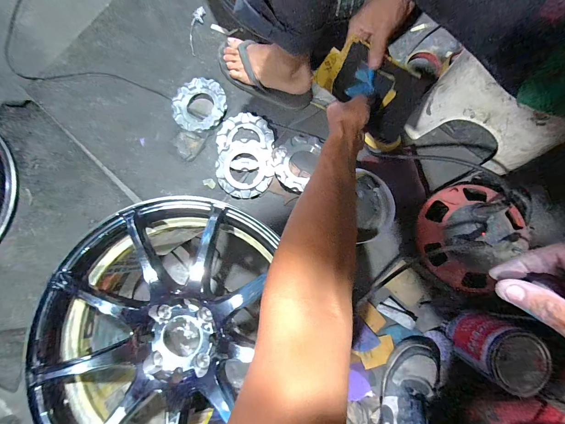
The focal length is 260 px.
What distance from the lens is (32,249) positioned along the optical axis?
0.630 meters

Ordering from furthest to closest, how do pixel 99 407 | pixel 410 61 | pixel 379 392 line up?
pixel 410 61, pixel 379 392, pixel 99 407

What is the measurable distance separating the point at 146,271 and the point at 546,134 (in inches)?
26.34

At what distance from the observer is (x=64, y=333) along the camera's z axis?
42.2 cm

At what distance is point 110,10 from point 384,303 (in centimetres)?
100.3

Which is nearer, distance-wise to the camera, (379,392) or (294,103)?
(379,392)

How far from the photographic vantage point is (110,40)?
68.3 centimetres

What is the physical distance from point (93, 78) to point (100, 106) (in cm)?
8.2

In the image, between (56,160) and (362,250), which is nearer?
(362,250)

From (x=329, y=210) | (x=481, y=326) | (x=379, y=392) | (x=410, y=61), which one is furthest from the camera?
(x=410, y=61)

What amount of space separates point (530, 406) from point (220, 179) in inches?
27.98

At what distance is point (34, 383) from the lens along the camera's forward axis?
15.17 inches

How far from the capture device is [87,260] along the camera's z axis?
16.48 inches

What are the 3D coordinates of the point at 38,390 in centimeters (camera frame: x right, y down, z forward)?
(-36.5, 26.7, 38.9)

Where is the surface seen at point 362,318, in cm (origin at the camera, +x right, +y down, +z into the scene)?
(17.2, 22.9, 55.7)

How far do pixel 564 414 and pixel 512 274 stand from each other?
15.62 inches

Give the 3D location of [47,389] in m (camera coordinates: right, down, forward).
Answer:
(-0.361, 0.273, 0.399)

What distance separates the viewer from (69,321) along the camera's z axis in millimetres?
431

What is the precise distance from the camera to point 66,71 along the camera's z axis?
26.34 inches

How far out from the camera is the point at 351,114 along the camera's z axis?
14.06 inches

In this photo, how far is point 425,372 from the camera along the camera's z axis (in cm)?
51.0

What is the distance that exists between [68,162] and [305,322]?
0.736 meters

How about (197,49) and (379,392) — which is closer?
(379,392)
